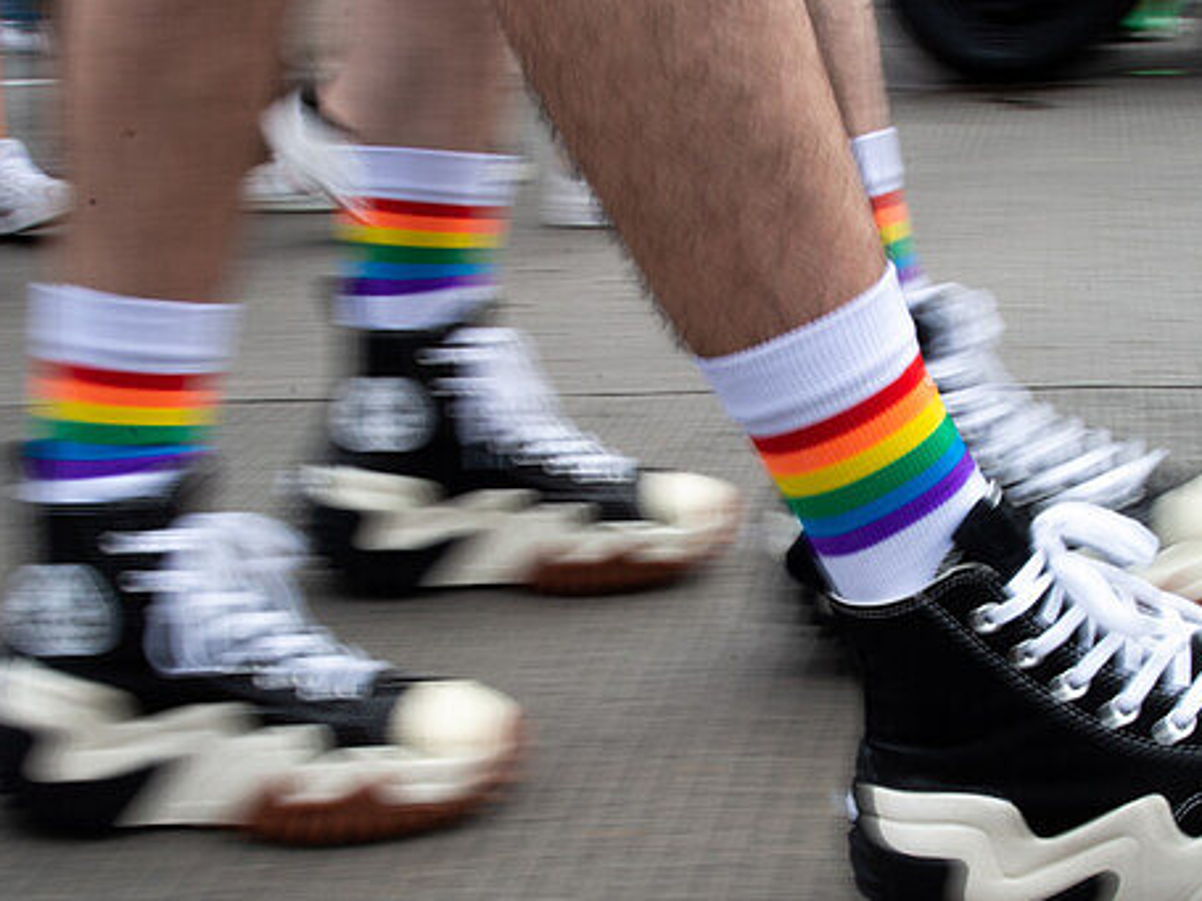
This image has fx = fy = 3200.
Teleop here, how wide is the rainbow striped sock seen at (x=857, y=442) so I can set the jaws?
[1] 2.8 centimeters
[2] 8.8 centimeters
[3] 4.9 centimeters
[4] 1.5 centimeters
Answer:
2
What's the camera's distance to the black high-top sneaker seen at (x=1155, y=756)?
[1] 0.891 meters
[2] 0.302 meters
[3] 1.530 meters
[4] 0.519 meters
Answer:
3
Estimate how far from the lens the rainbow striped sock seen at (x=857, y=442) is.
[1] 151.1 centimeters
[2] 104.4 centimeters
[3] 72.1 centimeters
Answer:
1
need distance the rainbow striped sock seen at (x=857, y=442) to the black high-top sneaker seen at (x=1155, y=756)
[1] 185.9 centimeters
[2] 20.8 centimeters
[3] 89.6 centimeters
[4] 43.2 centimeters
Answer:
2
